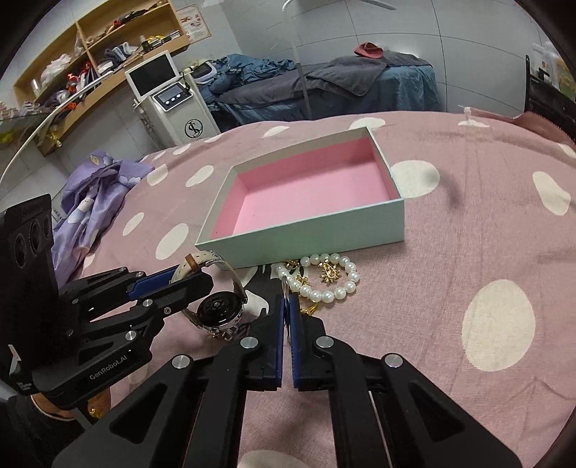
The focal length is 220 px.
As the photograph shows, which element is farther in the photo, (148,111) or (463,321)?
(148,111)

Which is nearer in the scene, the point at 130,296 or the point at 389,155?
the point at 130,296

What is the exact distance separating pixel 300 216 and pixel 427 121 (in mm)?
283

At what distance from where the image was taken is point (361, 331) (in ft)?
0.472

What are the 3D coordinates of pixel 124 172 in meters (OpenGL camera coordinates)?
(-0.527, 0.224, -0.541)

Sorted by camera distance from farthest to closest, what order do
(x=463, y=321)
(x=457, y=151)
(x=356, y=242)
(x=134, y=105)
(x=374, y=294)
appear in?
(x=134, y=105) > (x=457, y=151) > (x=356, y=242) > (x=374, y=294) > (x=463, y=321)

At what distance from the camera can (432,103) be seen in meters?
0.692

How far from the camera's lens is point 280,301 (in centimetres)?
11.2

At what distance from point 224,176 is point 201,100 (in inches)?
49.79

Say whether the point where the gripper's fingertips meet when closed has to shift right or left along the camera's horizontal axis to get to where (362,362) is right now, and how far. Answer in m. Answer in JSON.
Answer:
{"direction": "right", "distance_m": 0.027}

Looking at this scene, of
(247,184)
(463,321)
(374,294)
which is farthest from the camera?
(247,184)

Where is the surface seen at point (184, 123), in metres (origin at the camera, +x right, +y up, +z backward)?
(-0.684, 0.794, -1.199)

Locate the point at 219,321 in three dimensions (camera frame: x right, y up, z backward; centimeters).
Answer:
(-5.1, -6.0, -15.4)

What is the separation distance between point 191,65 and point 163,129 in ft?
4.155

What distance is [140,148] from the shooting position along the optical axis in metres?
1.464

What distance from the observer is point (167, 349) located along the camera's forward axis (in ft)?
0.610

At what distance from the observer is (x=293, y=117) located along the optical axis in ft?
3.247

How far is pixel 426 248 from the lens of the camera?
0.161 meters

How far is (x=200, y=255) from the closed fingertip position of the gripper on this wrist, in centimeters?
6.9

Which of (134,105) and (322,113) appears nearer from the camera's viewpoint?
(322,113)

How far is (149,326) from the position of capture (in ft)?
0.327

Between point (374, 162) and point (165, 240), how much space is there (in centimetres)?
33.3

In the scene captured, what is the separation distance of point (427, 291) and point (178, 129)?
60.95 inches

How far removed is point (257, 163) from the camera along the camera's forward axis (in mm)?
297

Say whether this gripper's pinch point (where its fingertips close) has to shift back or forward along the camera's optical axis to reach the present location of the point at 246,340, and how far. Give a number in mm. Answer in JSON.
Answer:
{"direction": "back", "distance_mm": 50}

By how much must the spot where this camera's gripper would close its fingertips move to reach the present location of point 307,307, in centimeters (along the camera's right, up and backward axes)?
(1.5, -1.6, -4.4)

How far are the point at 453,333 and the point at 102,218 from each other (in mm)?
706
